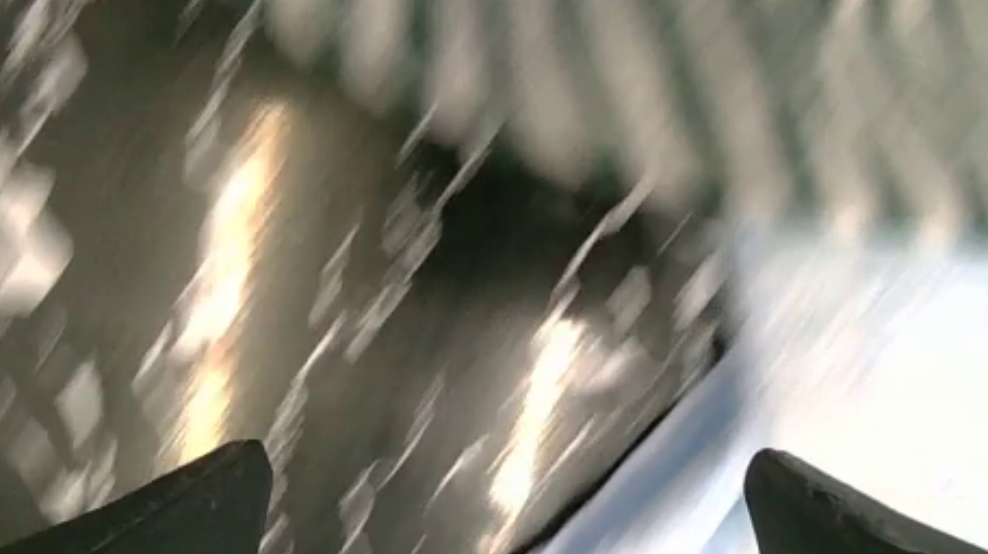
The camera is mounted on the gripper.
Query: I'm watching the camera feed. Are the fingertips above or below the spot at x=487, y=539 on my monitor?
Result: The fingertips appear above the spot at x=487, y=539 in the photo.
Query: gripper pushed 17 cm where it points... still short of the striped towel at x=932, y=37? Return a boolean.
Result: False
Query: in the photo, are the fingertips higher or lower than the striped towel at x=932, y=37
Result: The fingertips are lower in the photo.
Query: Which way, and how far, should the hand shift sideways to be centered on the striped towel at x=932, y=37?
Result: Probably 0.105 m to the right.
